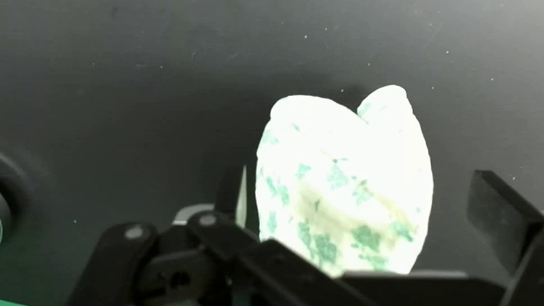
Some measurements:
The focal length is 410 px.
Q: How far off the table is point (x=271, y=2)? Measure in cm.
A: 0.0 cm.
